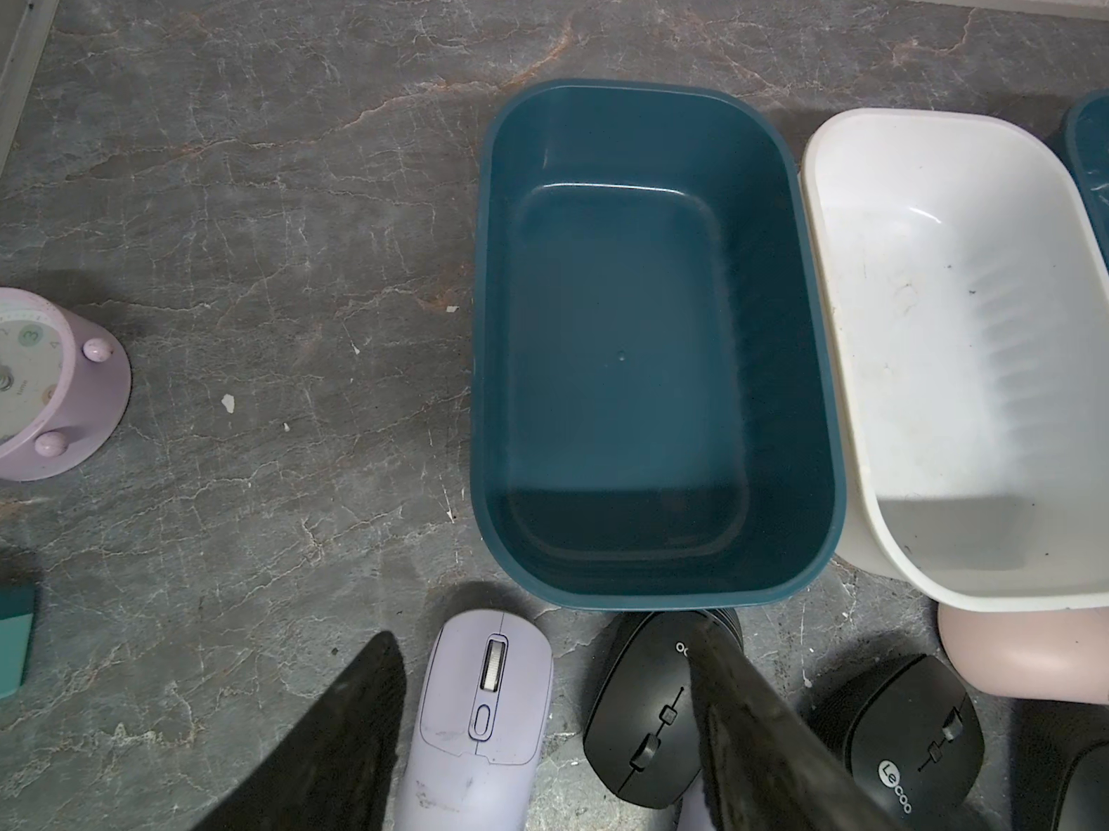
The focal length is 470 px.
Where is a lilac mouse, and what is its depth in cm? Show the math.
Location: (467, 779)
Edge pixels: (417, 717), (541, 744)
Apparent span = √((541 - 417)² + (744 - 717)²) = 127 px
Real span ≈ 5.4 cm
Depth = focal length × real span / apparent span = 470 × 5.4 / 127 = 20.0 cm
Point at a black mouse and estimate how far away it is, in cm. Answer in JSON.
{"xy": [898, 723], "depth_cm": 22.2}
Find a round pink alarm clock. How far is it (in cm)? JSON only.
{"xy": [3, 381], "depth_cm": 22.6}
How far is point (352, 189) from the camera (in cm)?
29.6
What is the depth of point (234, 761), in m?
0.218
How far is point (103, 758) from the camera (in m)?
0.214
